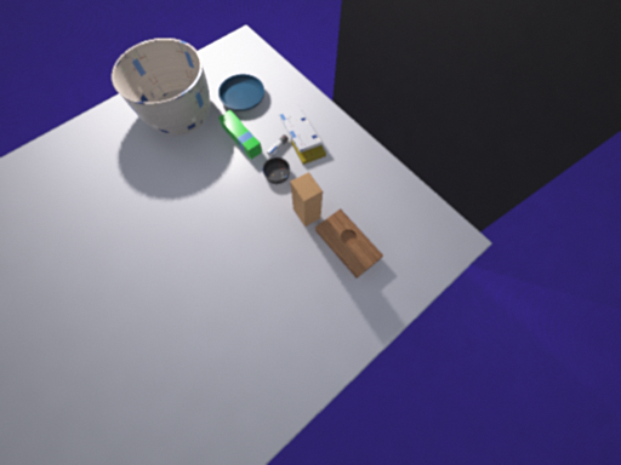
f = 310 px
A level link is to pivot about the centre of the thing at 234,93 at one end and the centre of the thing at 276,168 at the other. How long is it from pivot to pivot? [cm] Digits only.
19.7
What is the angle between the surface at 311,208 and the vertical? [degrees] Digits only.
0
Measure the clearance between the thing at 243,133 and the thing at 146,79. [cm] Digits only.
2.8
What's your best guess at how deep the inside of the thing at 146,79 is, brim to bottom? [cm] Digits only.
9.8
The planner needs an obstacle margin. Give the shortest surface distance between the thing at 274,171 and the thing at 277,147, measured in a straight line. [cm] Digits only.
1.0
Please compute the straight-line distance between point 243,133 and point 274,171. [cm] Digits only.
9.0
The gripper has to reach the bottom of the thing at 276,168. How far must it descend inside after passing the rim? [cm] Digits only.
1.4
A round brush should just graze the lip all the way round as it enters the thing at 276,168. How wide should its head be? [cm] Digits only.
4.8
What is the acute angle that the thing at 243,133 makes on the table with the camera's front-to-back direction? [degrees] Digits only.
40
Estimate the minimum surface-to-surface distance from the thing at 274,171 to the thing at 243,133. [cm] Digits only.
2.9
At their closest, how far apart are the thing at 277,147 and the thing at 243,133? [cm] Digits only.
1.0
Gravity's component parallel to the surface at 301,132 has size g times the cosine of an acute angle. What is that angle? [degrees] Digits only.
81
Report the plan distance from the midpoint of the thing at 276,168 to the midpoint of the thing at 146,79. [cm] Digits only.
24.9
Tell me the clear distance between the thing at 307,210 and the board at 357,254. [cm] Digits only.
1.2
